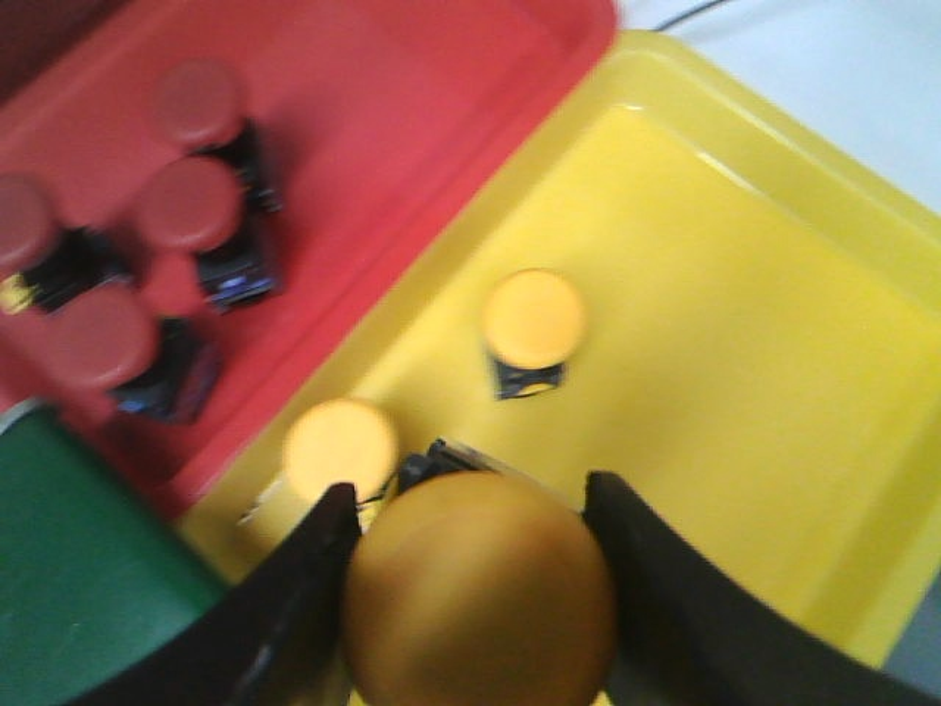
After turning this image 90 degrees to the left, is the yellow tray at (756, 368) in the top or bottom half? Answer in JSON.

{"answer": "top"}

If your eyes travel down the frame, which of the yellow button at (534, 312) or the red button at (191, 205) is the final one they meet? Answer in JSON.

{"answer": "the yellow button"}

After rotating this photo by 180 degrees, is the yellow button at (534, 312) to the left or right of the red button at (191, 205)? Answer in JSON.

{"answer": "left"}

